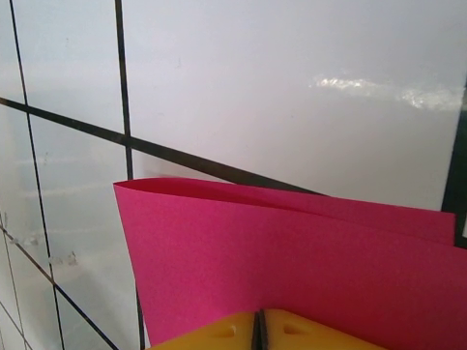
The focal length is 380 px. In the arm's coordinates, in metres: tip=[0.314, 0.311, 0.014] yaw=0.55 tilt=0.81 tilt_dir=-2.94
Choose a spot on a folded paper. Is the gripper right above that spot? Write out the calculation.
Folded paper: pixel (310, 254)
Going straight down, the gripper lands at: (269, 325)
Error right in the image ≈ 0.014 m
Error up in the image ≈ 0.023 m
Image right, in the arm's axes = (cos(yaw), sin(yaw)) = (cos(0.55), sin(0.55)) = (0.853, 0.523)
Image up, in the arm's axes = (-sin(yaw), cos(yaw)) = (-0.523, 0.853)
Move = error right · image right + error up · image up = 0.014 · (0.853, 0.523) + 0.023 · (-0.523, 0.853) = (0.000, 0.027) m
New position = tip + move = (0.314, 0.311) + (0.000, 0.027) = (0.314, 0.338) m
Length of the move = √(0.000² + 0.027²) = 0.027 m
Lined up (within 0.02 m)? 0.027 ≥ 0.02, so no
